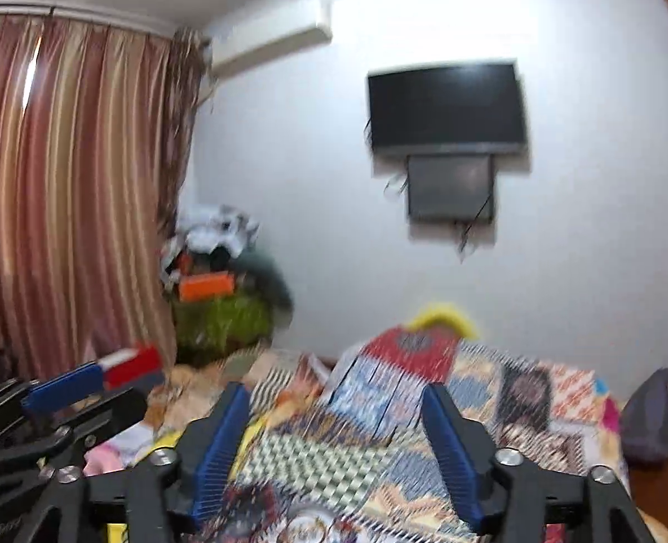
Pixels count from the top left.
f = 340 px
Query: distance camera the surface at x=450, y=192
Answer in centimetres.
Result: 142.6 cm.
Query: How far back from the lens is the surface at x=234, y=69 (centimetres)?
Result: 194.8 cm.
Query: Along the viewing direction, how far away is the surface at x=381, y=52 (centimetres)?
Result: 151.8 cm.
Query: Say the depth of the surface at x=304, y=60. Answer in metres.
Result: 1.734 m.
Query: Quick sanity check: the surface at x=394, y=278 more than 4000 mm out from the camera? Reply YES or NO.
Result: NO.
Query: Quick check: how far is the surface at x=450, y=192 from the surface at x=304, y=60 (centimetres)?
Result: 116.2 cm.
